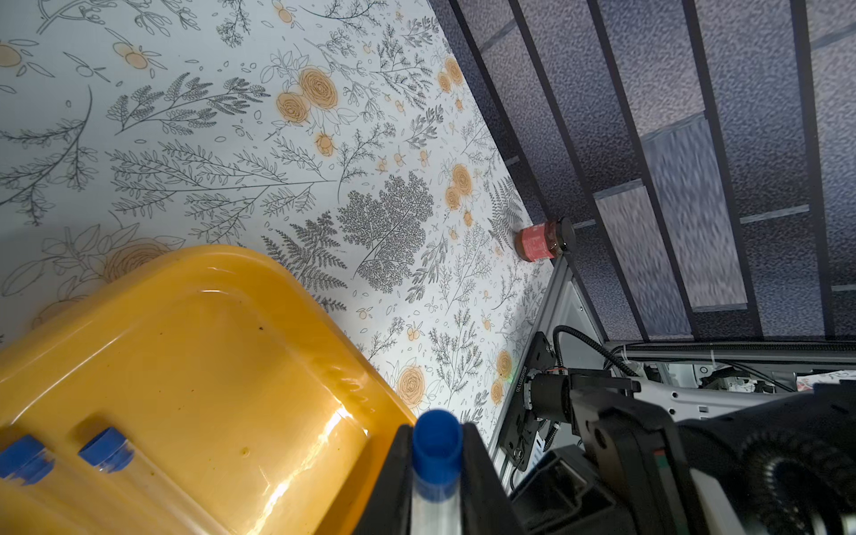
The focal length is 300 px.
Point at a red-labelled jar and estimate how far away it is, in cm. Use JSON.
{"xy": [545, 240], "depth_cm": 47.4}
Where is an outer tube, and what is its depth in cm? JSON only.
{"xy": [438, 433], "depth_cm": 8.2}
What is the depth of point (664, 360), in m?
0.661
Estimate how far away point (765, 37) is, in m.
0.357
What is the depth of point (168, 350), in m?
0.193
